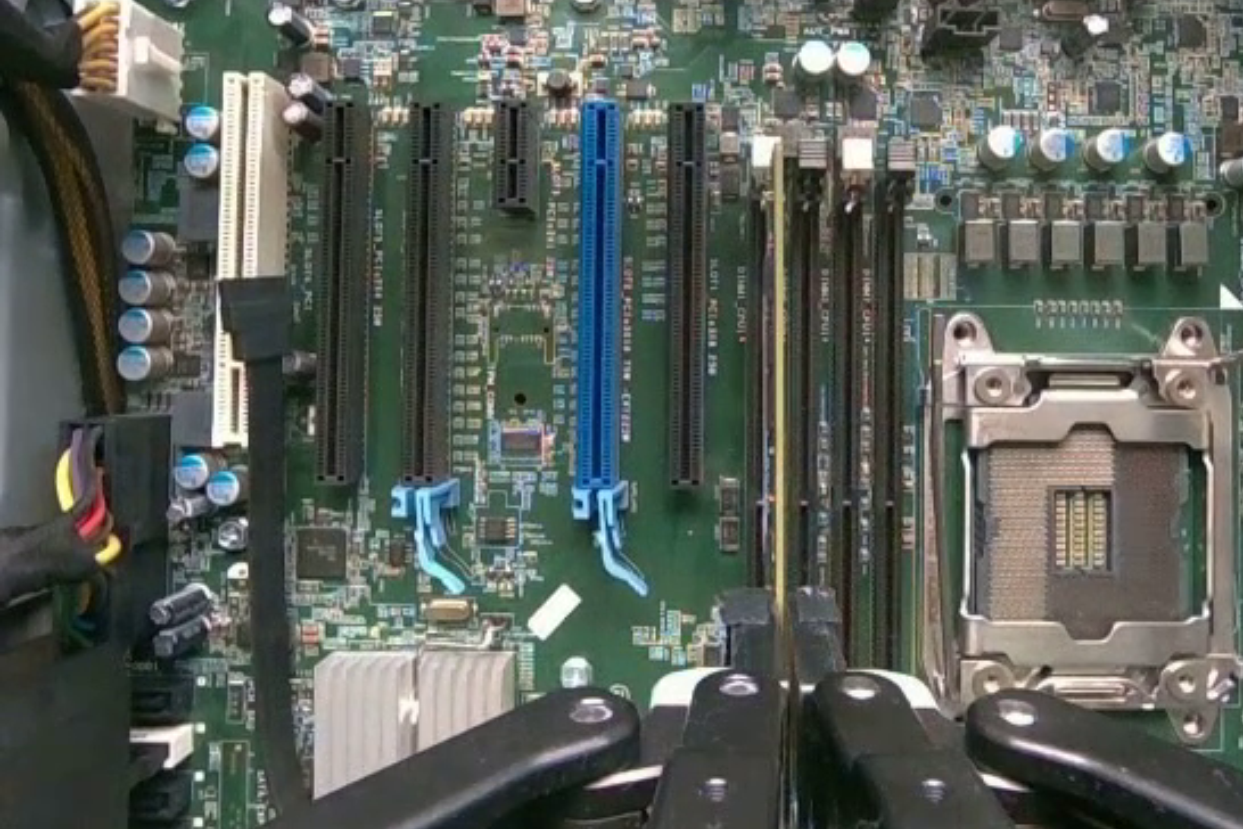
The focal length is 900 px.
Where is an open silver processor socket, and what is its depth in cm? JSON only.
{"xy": [1091, 538], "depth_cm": 21.4}
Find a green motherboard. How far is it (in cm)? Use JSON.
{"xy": [549, 60], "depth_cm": 21.9}
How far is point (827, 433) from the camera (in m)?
0.214
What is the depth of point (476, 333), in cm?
21.6
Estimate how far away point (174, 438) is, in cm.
21.2
